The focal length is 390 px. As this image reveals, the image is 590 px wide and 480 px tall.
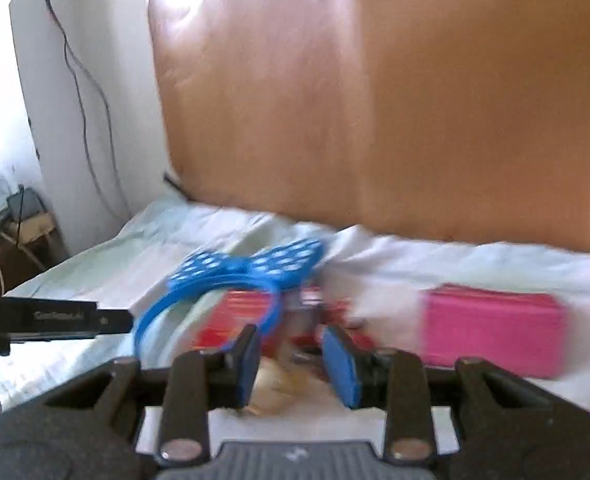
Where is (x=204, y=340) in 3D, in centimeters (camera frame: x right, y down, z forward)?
(-6.2, 6.9, 25.4)

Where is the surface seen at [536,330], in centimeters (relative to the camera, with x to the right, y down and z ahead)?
(13.8, 5.2, 18.7)

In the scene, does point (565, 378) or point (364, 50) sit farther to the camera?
point (364, 50)

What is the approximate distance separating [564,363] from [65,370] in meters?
0.370

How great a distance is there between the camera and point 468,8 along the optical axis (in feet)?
0.911

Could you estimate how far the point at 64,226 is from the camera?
0.679 m

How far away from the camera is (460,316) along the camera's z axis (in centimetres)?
21.5

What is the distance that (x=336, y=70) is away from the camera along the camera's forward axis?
380 mm

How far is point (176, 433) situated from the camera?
60mm

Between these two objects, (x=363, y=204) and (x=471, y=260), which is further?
(x=363, y=204)

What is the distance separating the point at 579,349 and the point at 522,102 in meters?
0.221

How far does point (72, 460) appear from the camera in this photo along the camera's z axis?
0.154 ft

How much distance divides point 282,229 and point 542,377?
344 millimetres

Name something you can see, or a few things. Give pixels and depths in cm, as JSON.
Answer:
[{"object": "pink box", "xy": [492, 329], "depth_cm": 20.2}]

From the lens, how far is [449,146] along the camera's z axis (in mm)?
355

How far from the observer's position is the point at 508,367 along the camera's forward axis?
19.7 cm

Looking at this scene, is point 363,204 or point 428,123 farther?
point 363,204

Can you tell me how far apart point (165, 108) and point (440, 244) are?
45.0 cm
